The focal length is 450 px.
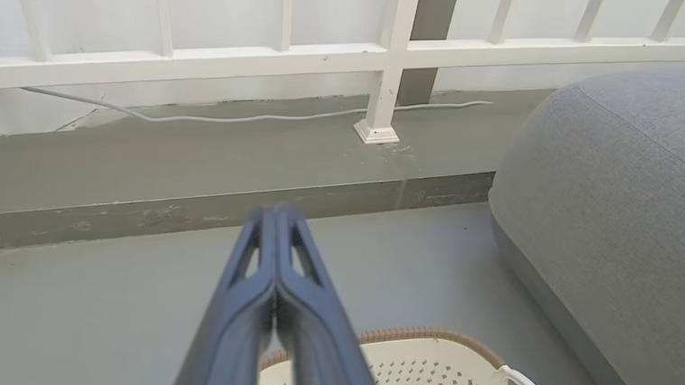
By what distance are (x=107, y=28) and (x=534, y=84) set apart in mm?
1017

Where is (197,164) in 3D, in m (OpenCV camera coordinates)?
(-0.257, -0.050, 0.762)

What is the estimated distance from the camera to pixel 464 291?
2.393 feet

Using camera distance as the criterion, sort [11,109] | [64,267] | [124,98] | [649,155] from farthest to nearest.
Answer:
[124,98]
[11,109]
[64,267]
[649,155]

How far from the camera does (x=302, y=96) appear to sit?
102.1 centimetres

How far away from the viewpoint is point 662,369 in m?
0.47

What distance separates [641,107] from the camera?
541 mm

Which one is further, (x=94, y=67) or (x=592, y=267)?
(x=94, y=67)

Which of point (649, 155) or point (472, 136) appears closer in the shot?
point (649, 155)

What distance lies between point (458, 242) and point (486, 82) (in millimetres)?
507

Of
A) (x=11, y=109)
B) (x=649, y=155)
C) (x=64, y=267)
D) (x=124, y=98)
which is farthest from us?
(x=124, y=98)

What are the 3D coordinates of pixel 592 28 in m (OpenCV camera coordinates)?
(0.461, -0.307, 0.908)

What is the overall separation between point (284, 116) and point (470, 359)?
2.012 feet

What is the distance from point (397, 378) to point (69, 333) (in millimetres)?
438

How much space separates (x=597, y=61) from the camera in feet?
3.11

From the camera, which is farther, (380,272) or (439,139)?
(439,139)

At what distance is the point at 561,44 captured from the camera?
90.6cm

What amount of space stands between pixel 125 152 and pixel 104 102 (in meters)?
0.15

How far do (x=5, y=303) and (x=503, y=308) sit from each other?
74.4cm

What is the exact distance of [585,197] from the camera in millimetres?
551

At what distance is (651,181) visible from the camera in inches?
19.36

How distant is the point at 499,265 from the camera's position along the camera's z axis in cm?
78.6

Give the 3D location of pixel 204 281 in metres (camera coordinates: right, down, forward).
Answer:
(-0.212, 0.138, 0.657)
